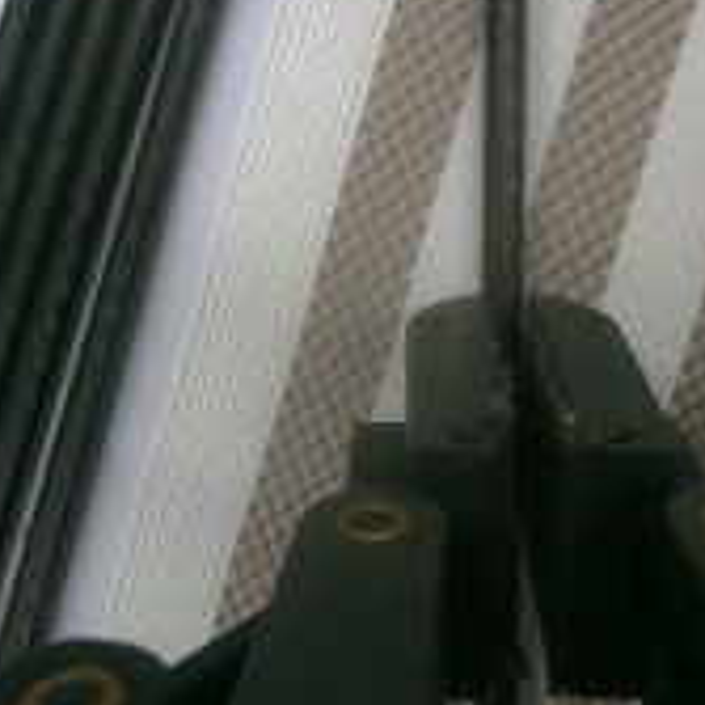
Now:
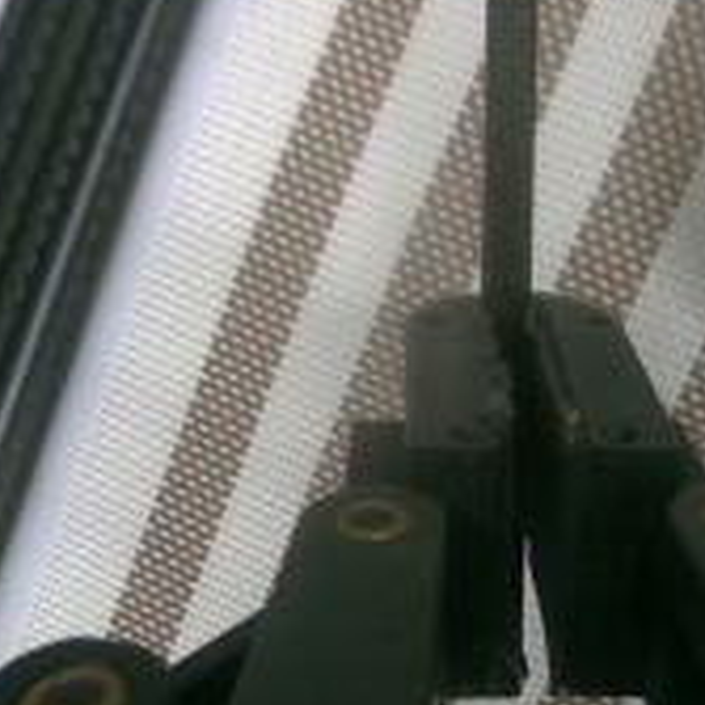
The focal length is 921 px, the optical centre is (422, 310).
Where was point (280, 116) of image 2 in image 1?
[231, 501]
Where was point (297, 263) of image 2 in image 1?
hidden
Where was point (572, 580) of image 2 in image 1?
on the gripper
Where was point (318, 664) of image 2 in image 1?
on the gripper
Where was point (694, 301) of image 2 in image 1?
out of view
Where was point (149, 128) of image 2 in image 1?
[74, 524]
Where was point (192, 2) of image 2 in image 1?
[111, 375]
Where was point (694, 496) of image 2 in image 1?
on the gripper
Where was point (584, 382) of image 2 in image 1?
on the gripper
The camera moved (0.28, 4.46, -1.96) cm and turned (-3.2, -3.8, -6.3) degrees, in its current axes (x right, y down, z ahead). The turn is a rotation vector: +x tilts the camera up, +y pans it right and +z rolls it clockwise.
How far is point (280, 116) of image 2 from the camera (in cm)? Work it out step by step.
Same point in image 1: (231, 501)
Lens distortion: small
Without the rotation = (231, 501) rotated by (3.2, 3.8, 6.3) degrees = (279, 428)
Shift in y = 428 − 116 = 312 px
Pixels from centre = 428 − 310 = 118 px
Depth = (focal length × move down − pixels from centre × move ahead) ÷ shift = (921 × 4.46 − 118 × (-1.96)) ÷ 312 = (4107.66 − (-231.28)) ÷ 312 = 4338.94 ÷ 312 = 13.9 cm
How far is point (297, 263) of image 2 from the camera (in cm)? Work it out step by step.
Same point in image 1: hidden, so can't triangulate
Depth ≈ 14.0 cm
